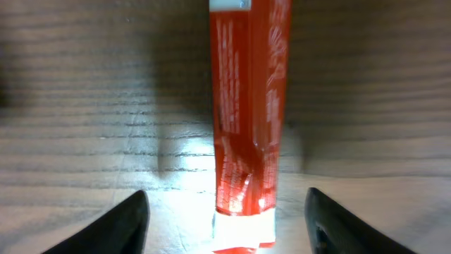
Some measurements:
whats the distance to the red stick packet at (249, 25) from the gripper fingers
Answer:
Distance is 71mm.
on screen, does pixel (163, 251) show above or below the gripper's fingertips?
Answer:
In the image, pixel (163, 251) is below the gripper's fingertips.
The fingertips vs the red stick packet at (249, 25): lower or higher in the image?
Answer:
The fingertips are lower in the image.
